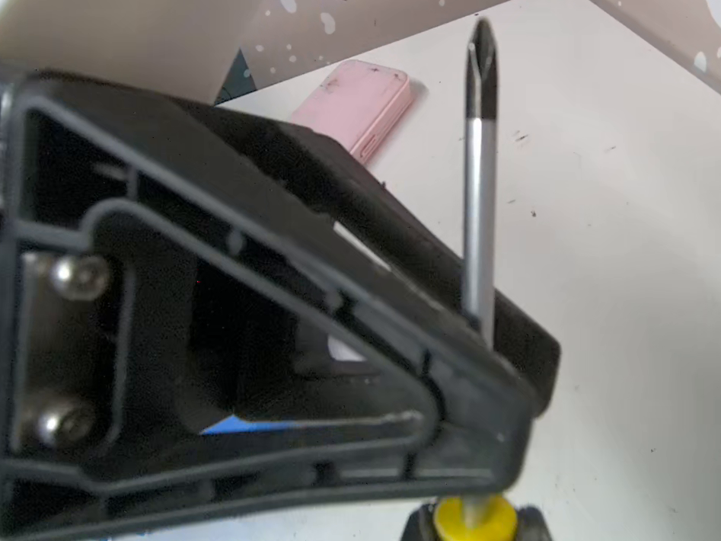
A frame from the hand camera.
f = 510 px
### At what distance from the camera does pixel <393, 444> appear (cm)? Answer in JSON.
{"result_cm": 7.7}

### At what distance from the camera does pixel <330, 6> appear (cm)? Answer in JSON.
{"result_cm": 66.3}

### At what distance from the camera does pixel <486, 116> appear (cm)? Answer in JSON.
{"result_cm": 7.7}

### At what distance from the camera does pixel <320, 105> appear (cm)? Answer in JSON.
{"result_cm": 54.3}

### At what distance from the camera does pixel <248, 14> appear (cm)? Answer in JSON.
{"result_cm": 11.6}

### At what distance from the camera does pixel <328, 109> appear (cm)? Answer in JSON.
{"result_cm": 53.8}

